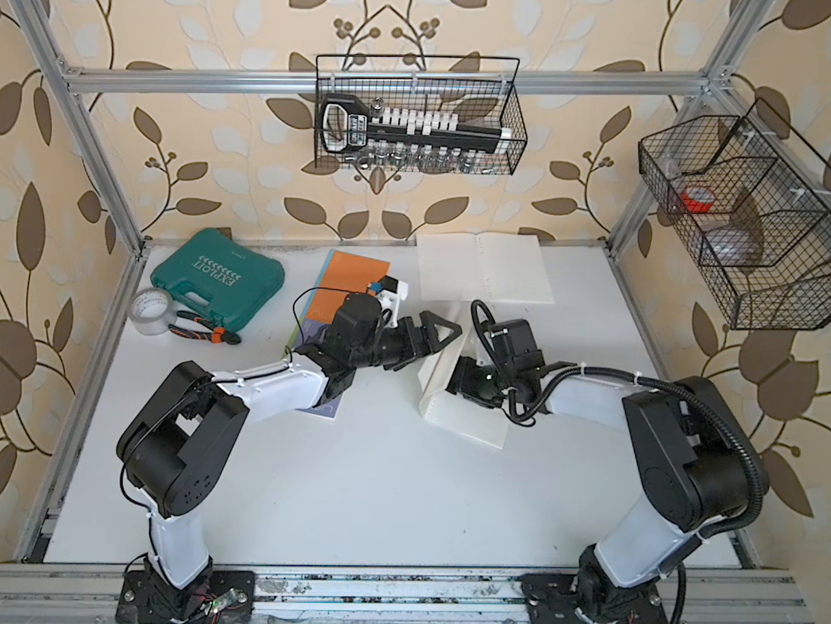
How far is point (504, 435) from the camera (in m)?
0.908
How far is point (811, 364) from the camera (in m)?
0.746
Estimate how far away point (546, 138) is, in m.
1.042
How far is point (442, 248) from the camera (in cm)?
122.2
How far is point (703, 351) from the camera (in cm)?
98.1
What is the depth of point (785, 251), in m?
0.744
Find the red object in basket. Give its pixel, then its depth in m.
(695, 198), 0.825 m
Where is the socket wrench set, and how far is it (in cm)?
(374, 137), 87.3 cm
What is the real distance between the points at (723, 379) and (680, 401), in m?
0.525
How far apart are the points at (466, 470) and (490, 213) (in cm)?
60.3
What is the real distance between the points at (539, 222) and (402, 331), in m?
0.614
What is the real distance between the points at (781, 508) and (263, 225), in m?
1.115
